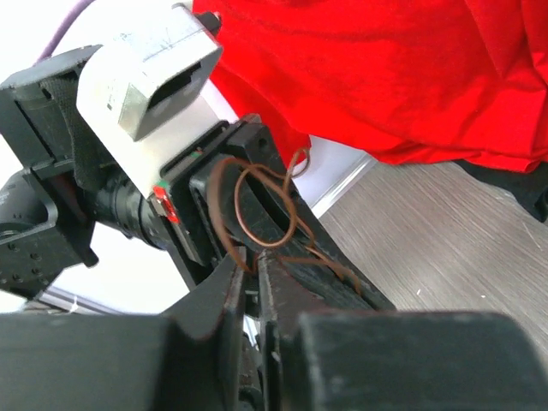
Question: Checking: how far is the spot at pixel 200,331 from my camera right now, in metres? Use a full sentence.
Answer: Looking through the camera, the spot at pixel 200,331 is about 0.064 metres away.

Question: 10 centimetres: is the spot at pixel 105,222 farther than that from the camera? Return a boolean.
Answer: true

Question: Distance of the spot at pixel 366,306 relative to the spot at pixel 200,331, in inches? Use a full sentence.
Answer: From the spot at pixel 200,331 to the spot at pixel 366,306 it is 5.2 inches.

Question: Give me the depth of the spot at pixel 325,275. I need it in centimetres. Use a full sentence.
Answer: The distance between the lens and the spot at pixel 325,275 is 18.0 centimetres.

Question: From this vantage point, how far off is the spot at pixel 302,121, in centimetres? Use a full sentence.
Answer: The spot at pixel 302,121 lies at roughly 52.4 centimetres from the camera.

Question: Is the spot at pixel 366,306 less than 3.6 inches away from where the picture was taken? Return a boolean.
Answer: false

